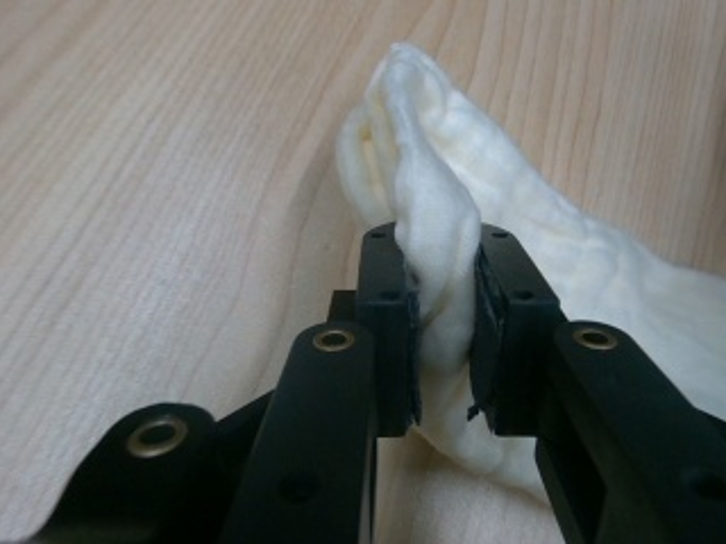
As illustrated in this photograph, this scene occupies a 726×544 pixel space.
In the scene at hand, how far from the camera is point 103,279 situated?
0.416ft

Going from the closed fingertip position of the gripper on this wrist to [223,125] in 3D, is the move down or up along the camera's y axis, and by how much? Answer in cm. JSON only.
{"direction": "up", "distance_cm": 4.5}

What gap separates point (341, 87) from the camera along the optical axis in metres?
0.156

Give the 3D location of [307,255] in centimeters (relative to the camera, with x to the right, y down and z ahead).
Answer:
(-1.4, -0.5, 13.3)

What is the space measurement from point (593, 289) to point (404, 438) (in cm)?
5.9

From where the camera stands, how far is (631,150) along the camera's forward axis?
0.157 metres

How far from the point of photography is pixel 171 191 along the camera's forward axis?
0.138m

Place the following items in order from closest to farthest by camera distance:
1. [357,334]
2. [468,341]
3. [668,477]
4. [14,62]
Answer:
[668,477] → [357,334] → [468,341] → [14,62]

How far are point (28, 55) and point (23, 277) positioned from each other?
71 mm

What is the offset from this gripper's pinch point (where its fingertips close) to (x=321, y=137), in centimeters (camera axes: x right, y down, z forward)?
(-3.1, -4.2, 3.8)

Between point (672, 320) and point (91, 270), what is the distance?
0.144 meters

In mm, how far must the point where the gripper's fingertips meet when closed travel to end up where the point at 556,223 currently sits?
38

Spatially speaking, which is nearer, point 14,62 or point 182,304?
point 182,304

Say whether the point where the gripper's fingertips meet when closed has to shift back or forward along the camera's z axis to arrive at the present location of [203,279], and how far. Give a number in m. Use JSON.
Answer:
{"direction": "forward", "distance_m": 0.018}

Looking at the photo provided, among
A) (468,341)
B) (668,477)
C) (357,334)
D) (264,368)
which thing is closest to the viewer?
(668,477)

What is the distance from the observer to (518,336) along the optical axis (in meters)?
0.080

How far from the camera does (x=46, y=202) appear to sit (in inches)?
5.26

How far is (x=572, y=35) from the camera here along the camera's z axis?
175 mm

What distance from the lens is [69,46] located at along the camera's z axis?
0.154 metres

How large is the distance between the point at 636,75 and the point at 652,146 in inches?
1.21

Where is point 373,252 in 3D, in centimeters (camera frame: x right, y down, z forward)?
(0.2, -0.4, 9.8)

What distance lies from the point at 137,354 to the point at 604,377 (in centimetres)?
10.3

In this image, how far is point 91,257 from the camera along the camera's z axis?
5.07 inches

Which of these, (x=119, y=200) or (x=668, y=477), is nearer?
(x=668, y=477)

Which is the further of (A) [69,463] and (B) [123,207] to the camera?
(B) [123,207]

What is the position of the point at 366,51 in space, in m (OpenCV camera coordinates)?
(0.001, -0.073, 0.163)

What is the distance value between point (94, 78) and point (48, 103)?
14mm
